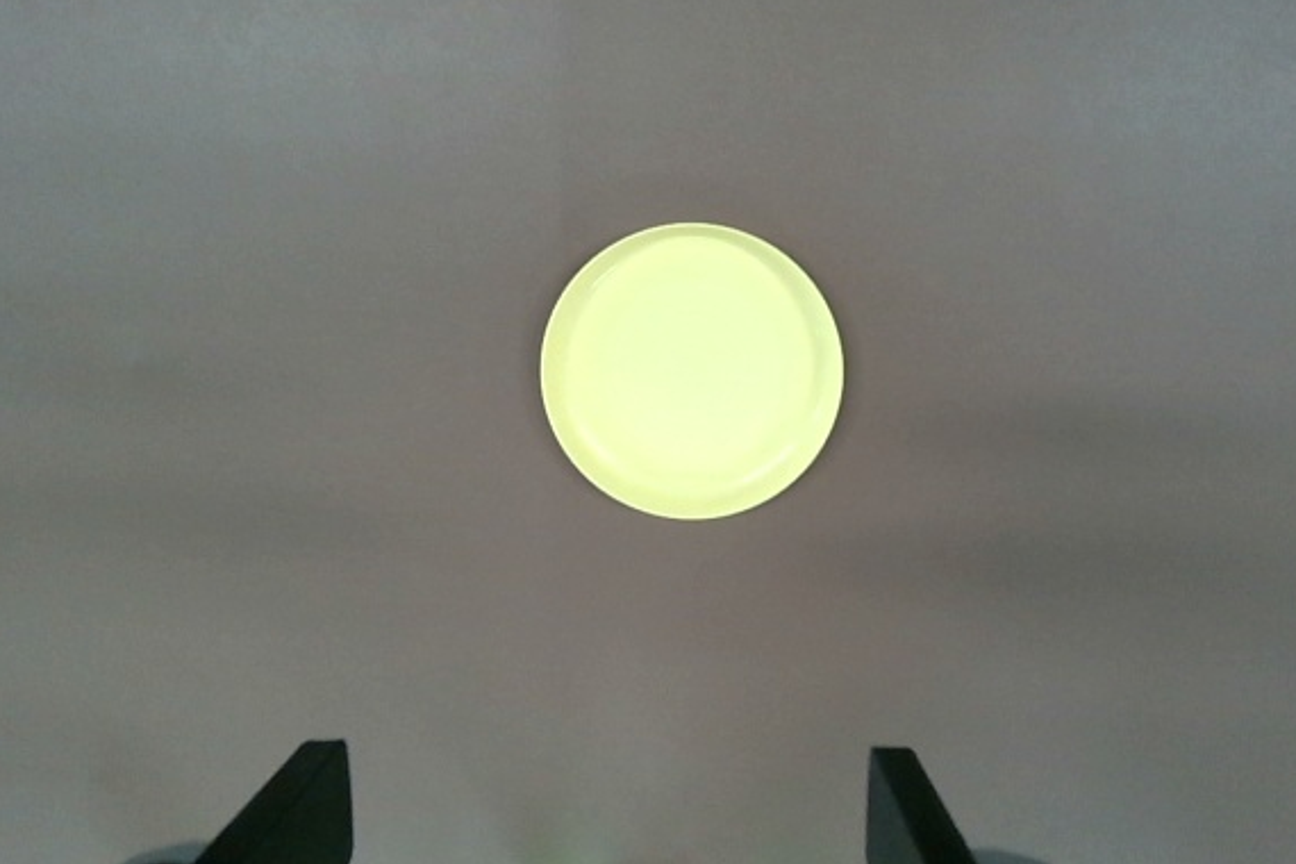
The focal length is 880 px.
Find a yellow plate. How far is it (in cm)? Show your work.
Pixel: (694, 353)
Edge pixels: (542, 370), (842, 370)
Apparent size = 842 − 542 = 300 px
True size ≈ 18.6 cm
Distance from the camera = focal length × true size / apparent size = 880 × 18.6 / 300 = 54.6 cm
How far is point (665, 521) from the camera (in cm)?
58.7
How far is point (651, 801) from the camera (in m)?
0.654
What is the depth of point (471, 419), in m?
0.571
